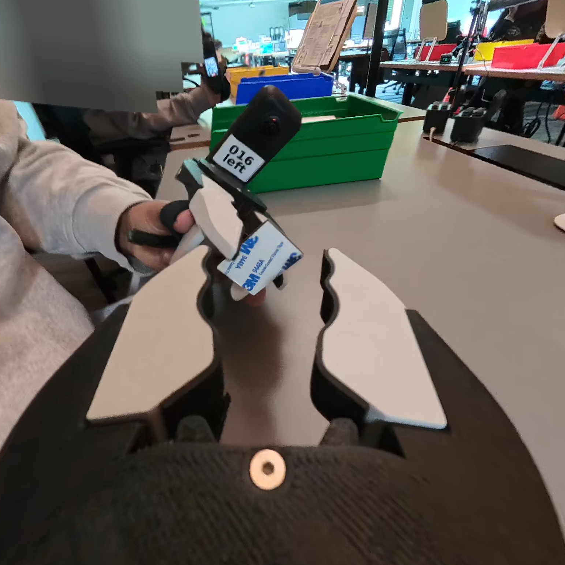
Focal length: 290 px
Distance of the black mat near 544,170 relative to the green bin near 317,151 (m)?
~0.377 meters
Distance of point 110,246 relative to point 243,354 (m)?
~0.175 meters
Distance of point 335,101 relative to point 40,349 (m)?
~0.622 meters
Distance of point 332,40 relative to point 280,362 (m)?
~1.264 meters
